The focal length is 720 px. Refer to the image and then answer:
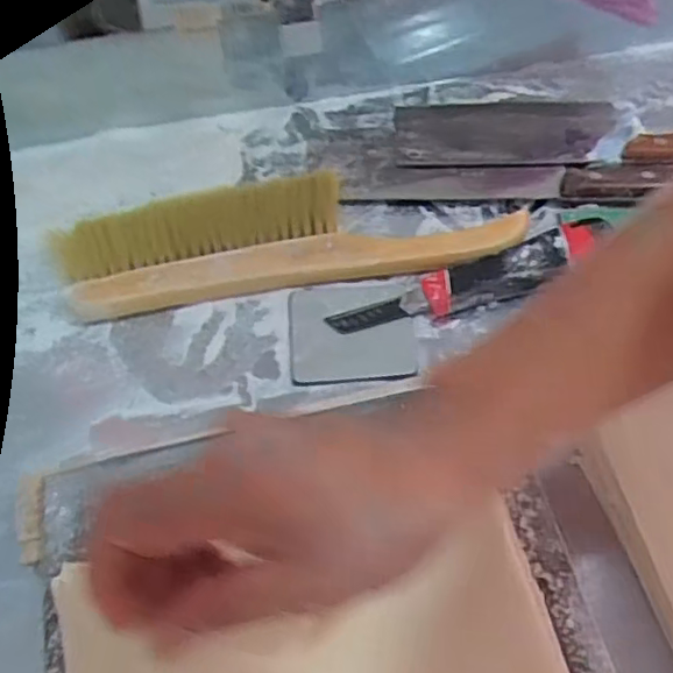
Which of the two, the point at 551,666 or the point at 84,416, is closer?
the point at 551,666

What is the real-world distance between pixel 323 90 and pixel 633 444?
0.410 m

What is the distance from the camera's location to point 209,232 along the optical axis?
21.17 inches

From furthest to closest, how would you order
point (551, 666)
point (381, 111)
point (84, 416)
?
point (381, 111) → point (84, 416) → point (551, 666)

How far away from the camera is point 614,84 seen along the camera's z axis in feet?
2.144

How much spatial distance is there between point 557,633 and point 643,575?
77mm

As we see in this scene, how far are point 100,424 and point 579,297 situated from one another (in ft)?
1.047

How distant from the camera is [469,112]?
633 mm

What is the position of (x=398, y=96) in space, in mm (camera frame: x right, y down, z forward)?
(56, -215, 645)

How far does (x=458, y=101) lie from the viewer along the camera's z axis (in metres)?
0.650

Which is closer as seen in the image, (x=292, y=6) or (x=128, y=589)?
(x=128, y=589)

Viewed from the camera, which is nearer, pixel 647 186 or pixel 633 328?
pixel 633 328

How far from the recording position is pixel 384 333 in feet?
1.636

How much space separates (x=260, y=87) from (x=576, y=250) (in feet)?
1.040

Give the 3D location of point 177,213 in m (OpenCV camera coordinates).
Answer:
(-0.119, -0.092, 0.538)

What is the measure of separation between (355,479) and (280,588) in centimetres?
5.0

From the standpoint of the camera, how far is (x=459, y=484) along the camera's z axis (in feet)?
0.877

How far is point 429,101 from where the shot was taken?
65.0 centimetres

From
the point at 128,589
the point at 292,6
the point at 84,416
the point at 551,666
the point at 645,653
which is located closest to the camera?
the point at 128,589

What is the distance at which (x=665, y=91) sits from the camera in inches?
25.66

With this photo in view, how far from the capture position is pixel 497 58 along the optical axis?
0.689 m

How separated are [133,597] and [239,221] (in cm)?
32.9

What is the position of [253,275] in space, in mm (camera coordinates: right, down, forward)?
(-60, -44, 516)
